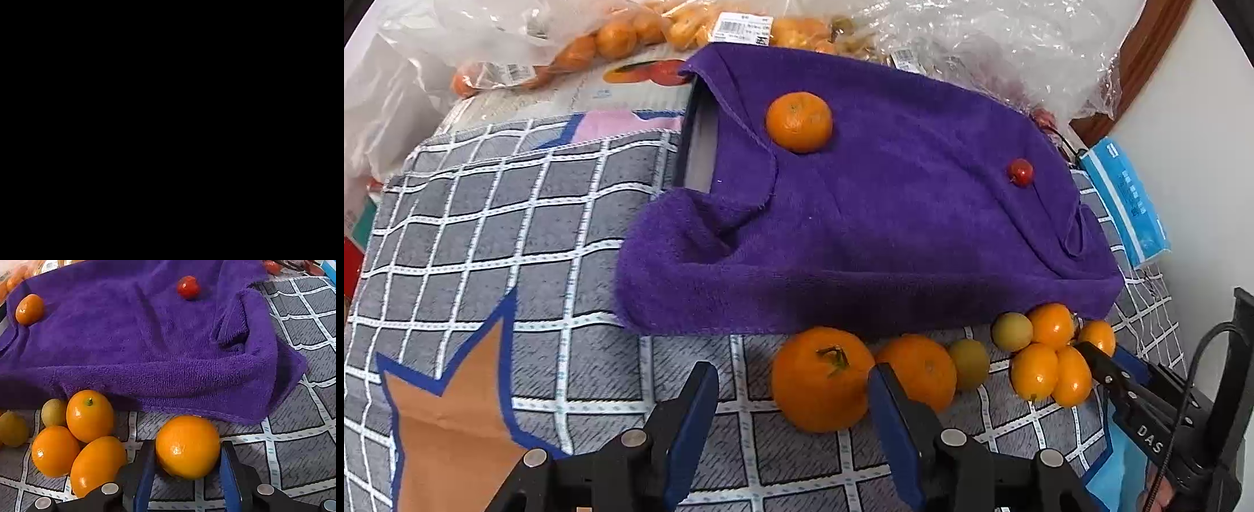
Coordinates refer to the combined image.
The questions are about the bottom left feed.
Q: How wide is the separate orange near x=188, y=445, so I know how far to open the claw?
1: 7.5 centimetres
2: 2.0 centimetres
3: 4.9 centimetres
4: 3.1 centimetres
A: 4
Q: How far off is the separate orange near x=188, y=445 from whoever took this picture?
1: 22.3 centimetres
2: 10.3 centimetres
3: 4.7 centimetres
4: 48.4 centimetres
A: 2
